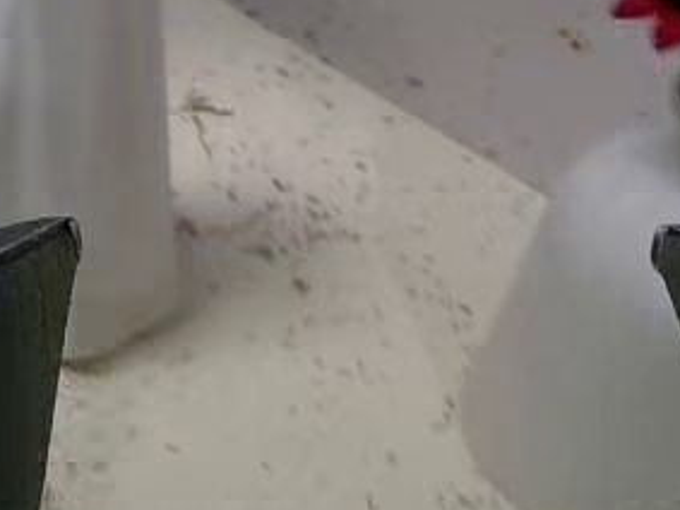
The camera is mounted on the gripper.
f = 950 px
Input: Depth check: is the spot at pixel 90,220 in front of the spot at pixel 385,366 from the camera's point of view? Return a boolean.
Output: True
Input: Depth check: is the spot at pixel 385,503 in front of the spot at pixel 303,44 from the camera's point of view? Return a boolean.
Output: True
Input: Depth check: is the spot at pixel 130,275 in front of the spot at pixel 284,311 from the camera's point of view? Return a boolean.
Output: True
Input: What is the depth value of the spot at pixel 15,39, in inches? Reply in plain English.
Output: Roughly 9.1 in from the viewpoint.
